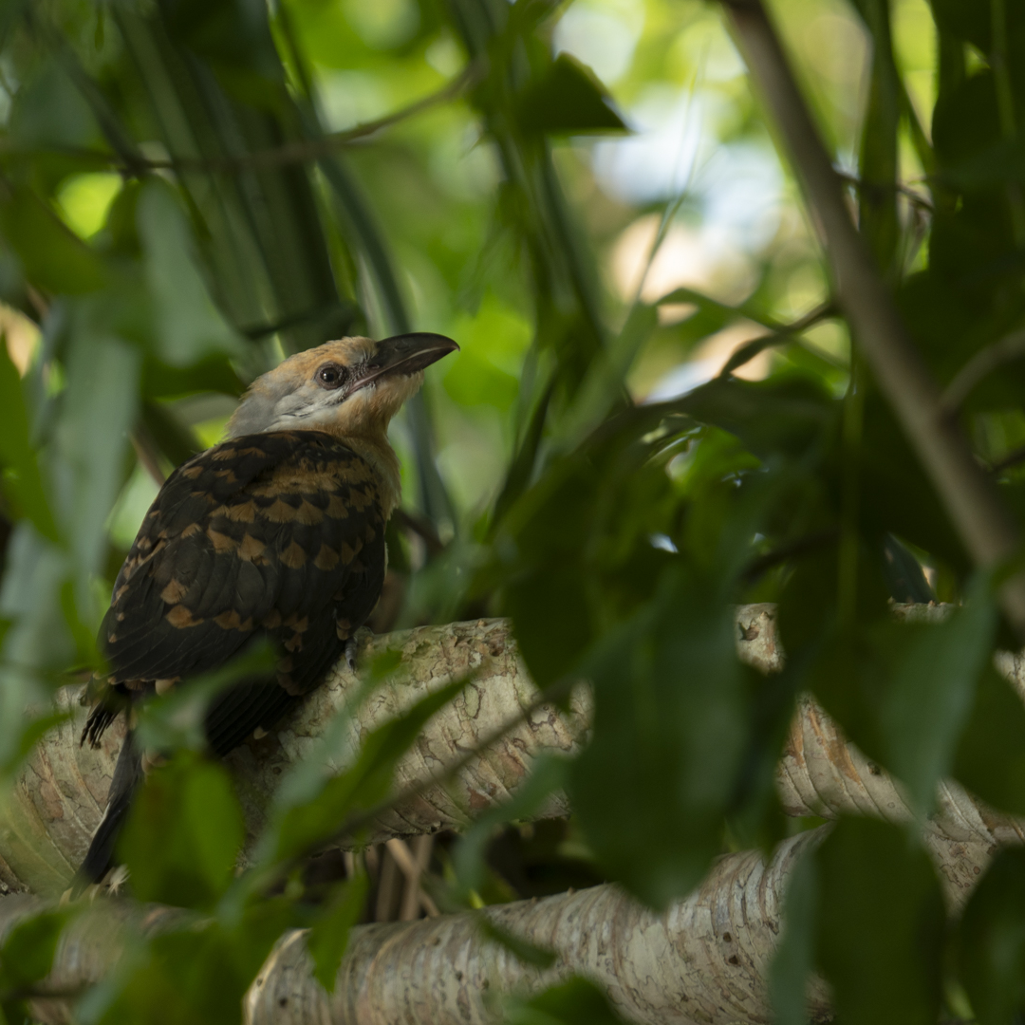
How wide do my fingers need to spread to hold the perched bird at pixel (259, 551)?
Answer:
108 millimetres.
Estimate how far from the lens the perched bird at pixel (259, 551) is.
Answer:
781 millimetres.
